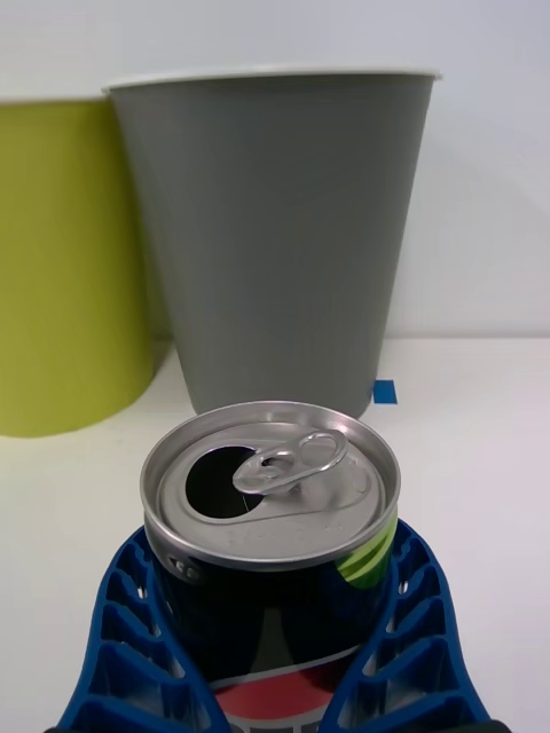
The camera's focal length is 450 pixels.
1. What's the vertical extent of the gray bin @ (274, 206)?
224 mm
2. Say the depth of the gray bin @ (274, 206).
234 mm
